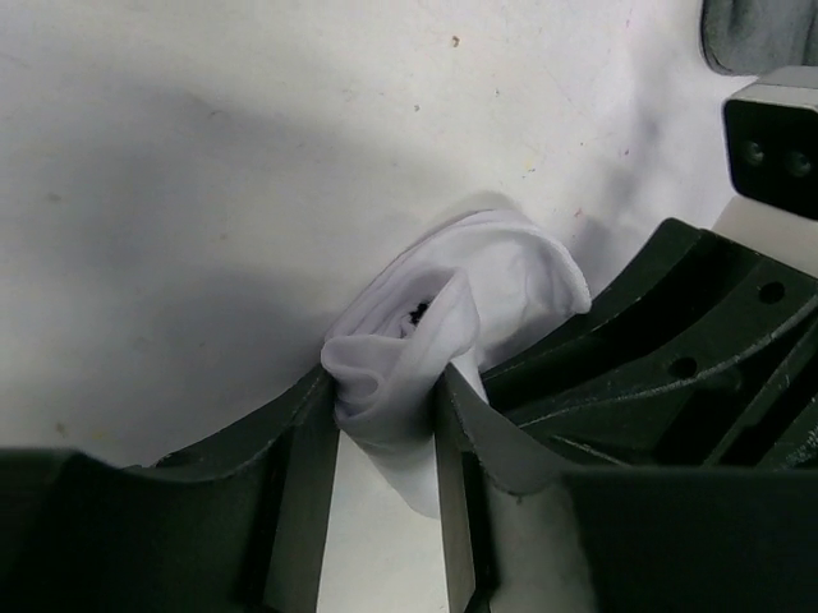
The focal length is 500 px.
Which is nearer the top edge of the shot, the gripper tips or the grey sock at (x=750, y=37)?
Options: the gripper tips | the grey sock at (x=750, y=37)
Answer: the grey sock at (x=750, y=37)
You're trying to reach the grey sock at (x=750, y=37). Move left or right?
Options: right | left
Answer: right
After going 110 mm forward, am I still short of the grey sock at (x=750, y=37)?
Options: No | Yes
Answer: Yes
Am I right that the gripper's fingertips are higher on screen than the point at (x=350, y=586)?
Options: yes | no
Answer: yes
